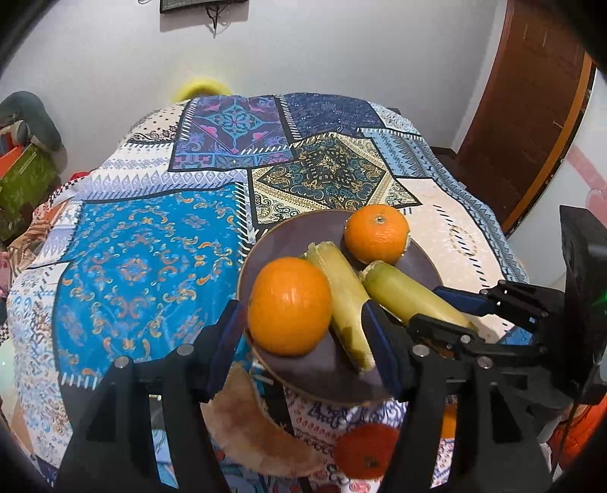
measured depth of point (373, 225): 20.3 cm.
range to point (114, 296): 16.2 cm.
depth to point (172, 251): 21.3 cm.
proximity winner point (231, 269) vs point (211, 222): Point (231, 269).
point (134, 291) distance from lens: 17.5 cm.
